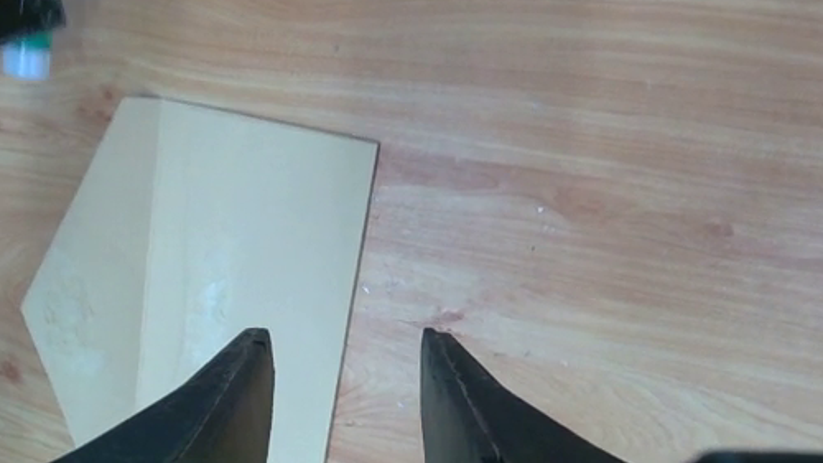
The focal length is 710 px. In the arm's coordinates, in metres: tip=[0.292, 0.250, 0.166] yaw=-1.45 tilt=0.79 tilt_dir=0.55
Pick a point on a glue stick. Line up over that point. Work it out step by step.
Glue stick: at (20, 60)
Where the gripper would land: (479, 242)
Gap right in the image ~ -0.199 m
Gap up in the image ~ 0.079 m
Image right, in the arm's axes = (cos(yaw), sin(yaw)) = (cos(-1.45), sin(-1.45)) = (0.121, -0.993)
Image up, in the arm's axes = (-sin(yaw), cos(yaw)) = (0.993, 0.121)
Move = gap right * image right + gap up * image up = -0.199 * (0.121, -0.993) + 0.079 * (0.993, 0.121) = (0.054, 0.207) m
Target = tip + move = (0.292, 0.250) + (0.054, 0.207) = (0.346, 0.457) m
Distance to move = sqrt(0.054**2 + 0.207**2) = 0.214 m
Lined up before moving (within 0.02 m)? 0.214 >= 0.02, so no
